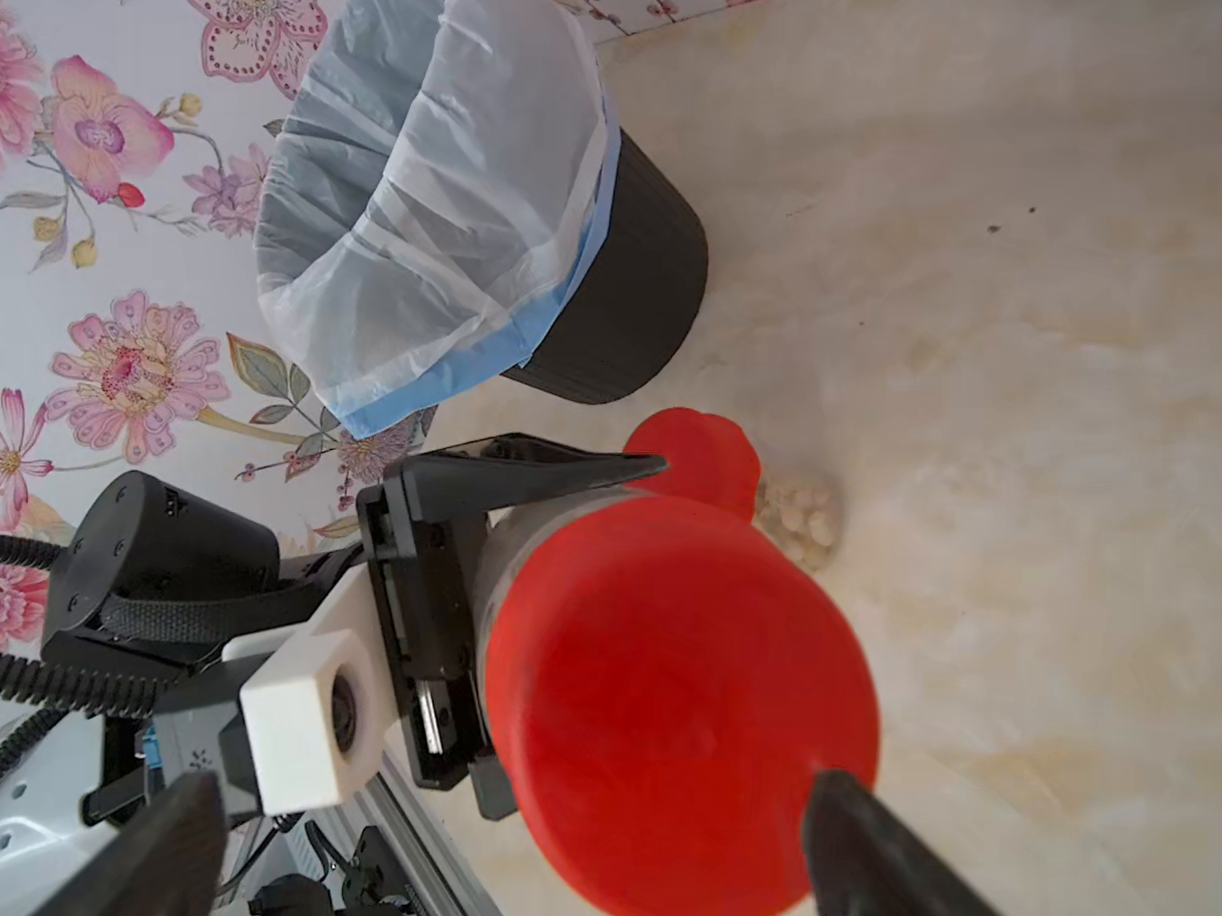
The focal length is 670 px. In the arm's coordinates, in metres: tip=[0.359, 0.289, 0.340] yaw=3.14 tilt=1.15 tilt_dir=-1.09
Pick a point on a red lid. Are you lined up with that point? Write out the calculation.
Red lid: at (678, 670)
Going straight down, the gripper lands at: (612, 822)
Gap right in the picture ≈ 0.013 m
Gap up in the picture ≈ 0.021 m
Picture right, in the arm's axes = (cos(yaw), sin(yaw)) = (cos(3.14), sin(3.14)) = (-1.000, 0.002)
Picture up, in the arm's axes = (-sin(yaw), cos(yaw)) = (-0.002, -1.000)
Move = gap right · picture right + gap up · picture up = 0.013 · (-1.000, 0.002) + 0.021 · (-0.002, -1.000) = (-0.013, -0.021) m
Target = tip + move = (0.359, 0.289) + (-0.013, -0.021) = (0.346, 0.268) m
Length of the move = √((-0.013)² + (-0.021)²) = 0.025 m
Lined up (within 0.02 m)? 0.025 ≥ 0.02, so no
